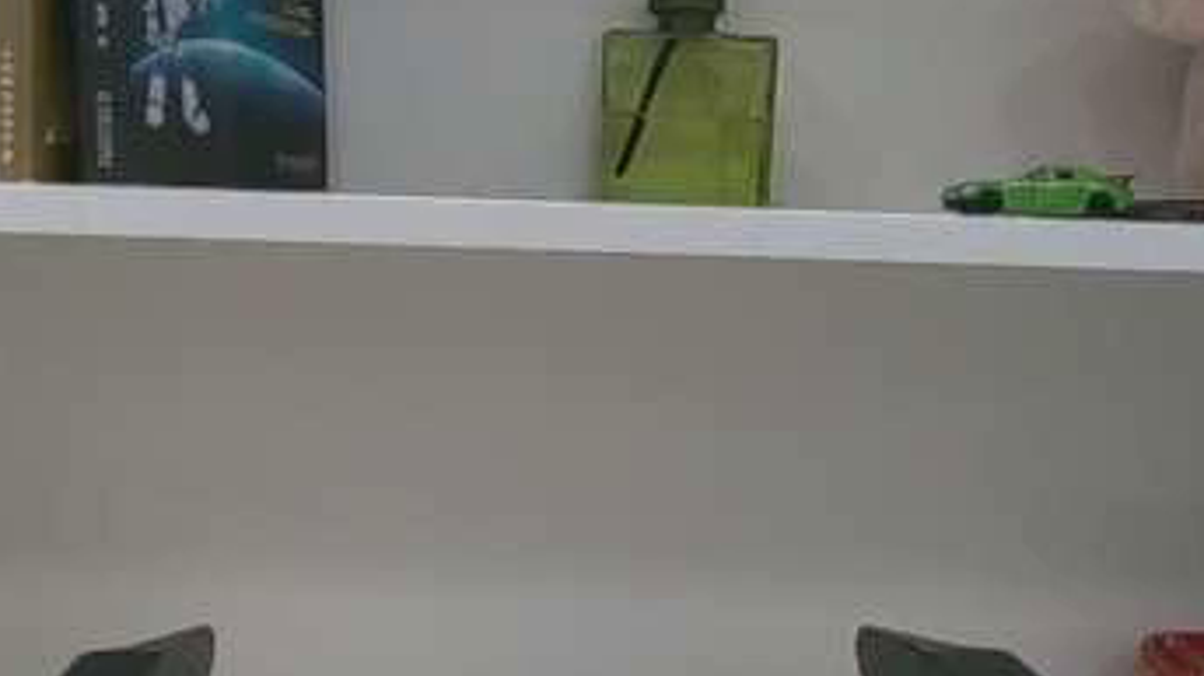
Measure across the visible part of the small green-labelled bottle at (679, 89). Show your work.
True span: about 8.8 cm
Edges: (603, 86), (775, 93)
Span in the image = sqrt((775 - 603)^2 + (93 - 86)^2) = 172 px
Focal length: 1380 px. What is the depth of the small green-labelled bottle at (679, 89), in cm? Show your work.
Distance from the camera = focal length * true span / span in the image = 1380 * 8.8 / 172 = 70.6 cm
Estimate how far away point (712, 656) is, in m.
0.776
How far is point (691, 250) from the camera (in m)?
0.514
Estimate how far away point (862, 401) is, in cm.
76.4
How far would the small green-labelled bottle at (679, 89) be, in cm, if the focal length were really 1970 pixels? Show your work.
Distance from the camera = focal length * true span / span in the image = 1970 * 8.8 / 172 = 100.8 cm
